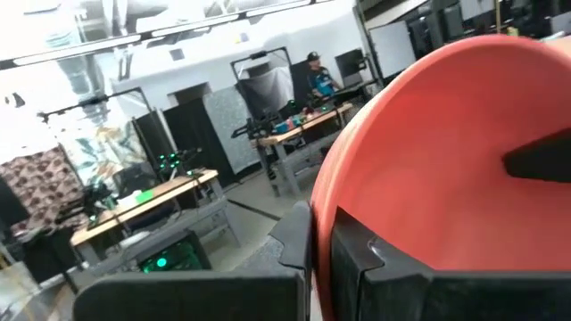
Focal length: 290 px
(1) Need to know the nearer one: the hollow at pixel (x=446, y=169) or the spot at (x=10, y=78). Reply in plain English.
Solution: Going with the hollow at pixel (x=446, y=169).
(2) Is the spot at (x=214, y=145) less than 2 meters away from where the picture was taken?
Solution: No.
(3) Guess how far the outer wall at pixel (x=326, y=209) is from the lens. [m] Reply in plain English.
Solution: It's 0.08 meters away.
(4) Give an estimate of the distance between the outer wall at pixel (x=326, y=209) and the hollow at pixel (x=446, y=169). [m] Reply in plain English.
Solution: ~0.09 meters
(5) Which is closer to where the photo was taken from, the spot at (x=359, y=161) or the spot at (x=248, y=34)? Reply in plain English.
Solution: The spot at (x=359, y=161) is in front.
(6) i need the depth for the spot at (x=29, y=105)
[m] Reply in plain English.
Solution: The spot at (x=29, y=105) sits about 3.33 meters away.
